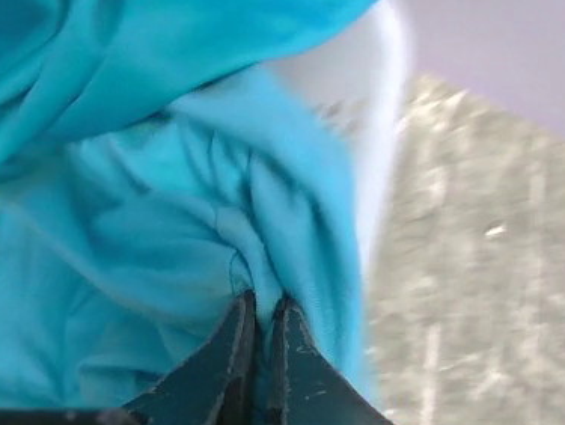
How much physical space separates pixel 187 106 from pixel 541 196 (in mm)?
353

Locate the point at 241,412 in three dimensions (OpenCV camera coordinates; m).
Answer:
(-0.006, 0.028, 0.082)

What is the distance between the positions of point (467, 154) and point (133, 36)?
0.942 ft

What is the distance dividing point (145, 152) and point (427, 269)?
0.260 metres

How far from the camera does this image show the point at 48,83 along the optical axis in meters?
0.204

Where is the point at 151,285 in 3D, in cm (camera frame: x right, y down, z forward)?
(-3.9, 2.2, 17.4)

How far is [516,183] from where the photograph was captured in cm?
44.2

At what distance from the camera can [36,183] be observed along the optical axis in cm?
23.1

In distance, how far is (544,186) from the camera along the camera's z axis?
1.496 ft

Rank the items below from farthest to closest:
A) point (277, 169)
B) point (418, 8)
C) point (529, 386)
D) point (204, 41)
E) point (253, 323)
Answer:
point (529, 386) → point (418, 8) → point (204, 41) → point (277, 169) → point (253, 323)

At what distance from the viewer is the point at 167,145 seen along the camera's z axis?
189 mm

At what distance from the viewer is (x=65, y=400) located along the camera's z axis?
0.265 meters

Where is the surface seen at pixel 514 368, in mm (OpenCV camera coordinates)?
(175, 118, 435)

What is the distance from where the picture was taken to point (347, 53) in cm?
26.3

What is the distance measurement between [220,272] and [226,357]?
0.204ft

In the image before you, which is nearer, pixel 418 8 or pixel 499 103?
pixel 418 8

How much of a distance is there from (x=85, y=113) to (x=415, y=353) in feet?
0.912

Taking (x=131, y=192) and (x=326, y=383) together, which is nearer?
(x=326, y=383)

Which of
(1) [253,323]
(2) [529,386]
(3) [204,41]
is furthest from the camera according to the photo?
(2) [529,386]

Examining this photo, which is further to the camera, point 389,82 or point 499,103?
point 499,103

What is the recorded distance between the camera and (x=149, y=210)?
184mm

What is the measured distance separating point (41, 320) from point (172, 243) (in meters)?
0.131

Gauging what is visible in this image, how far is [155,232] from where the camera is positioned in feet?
0.594
